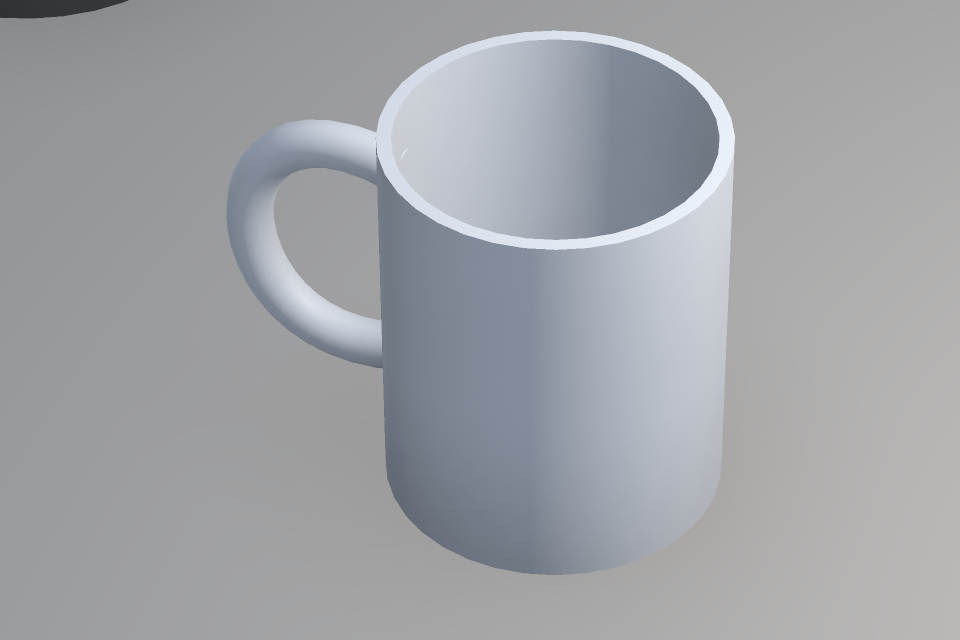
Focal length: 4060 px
the mug seen at (528, 339) or pixel (28, 18) farther away = pixel (28, 18)
camera depth of pixel (247, 252) (millimeters) = 844
pixel (609, 346) range from camera (millimeters) = 791
